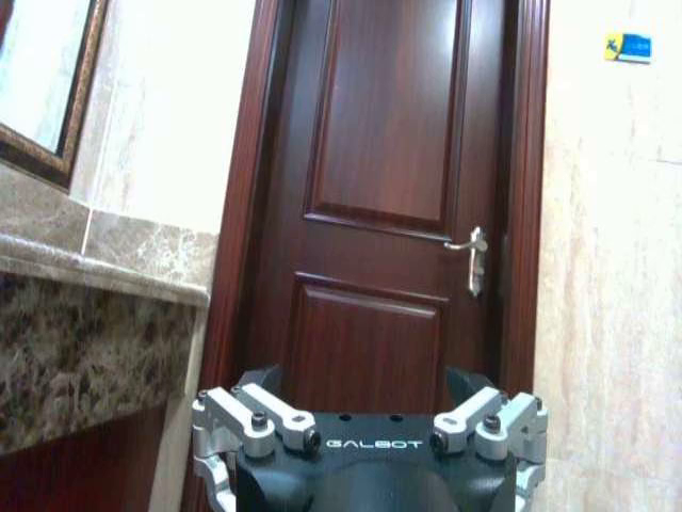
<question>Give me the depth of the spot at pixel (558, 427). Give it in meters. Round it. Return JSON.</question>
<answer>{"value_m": 0.81}</answer>
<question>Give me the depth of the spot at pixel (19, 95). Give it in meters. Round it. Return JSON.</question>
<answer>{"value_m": 0.98}</answer>
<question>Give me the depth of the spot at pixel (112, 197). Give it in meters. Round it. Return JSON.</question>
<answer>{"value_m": 0.95}</answer>
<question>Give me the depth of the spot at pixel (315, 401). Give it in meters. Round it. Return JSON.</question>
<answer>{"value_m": 0.95}</answer>
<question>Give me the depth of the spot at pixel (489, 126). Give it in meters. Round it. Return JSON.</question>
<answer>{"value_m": 1.02}</answer>
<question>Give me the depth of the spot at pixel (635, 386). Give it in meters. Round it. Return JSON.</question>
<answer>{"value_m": 0.81}</answer>
